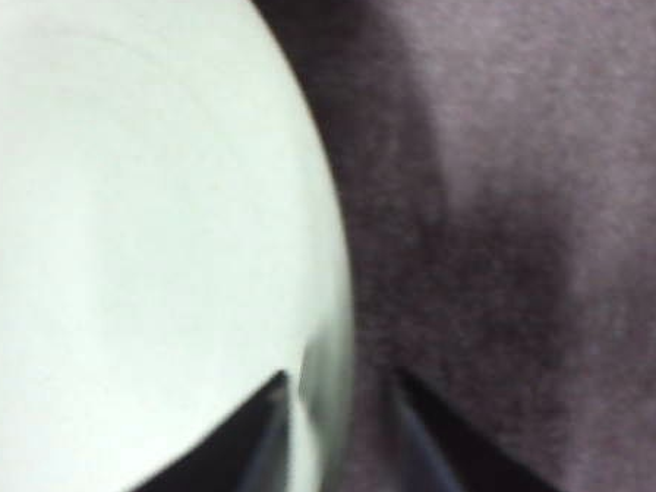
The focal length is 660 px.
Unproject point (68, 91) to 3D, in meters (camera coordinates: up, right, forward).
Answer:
(0.037, -0.062, 0.161)

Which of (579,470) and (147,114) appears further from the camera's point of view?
(147,114)

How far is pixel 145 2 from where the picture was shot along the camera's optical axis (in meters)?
0.151

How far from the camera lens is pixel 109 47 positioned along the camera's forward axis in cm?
15.6

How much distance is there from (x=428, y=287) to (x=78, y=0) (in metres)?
0.105

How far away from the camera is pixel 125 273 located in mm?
159

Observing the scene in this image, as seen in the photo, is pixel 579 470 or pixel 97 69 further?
pixel 97 69

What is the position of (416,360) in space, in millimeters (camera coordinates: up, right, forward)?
(-24, 18, 136)

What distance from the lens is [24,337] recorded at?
17.0 centimetres

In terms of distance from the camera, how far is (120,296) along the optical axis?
0.523 ft

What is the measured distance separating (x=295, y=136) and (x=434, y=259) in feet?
0.131

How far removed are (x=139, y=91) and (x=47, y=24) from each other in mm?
31

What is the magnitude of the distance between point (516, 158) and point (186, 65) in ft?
0.247

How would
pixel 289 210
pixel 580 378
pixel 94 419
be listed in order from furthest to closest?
pixel 94 419
pixel 289 210
pixel 580 378

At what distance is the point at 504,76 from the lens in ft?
0.420

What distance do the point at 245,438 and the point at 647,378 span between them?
7.2 centimetres

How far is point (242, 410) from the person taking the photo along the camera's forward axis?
0.109 m

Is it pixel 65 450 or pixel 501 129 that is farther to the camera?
pixel 65 450

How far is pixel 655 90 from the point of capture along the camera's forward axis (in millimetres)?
117

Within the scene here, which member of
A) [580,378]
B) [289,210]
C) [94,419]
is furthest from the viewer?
[94,419]

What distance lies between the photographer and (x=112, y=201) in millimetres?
159

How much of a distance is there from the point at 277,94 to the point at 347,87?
1.5 centimetres

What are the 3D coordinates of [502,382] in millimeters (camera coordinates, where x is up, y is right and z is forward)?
(-27, 34, 128)
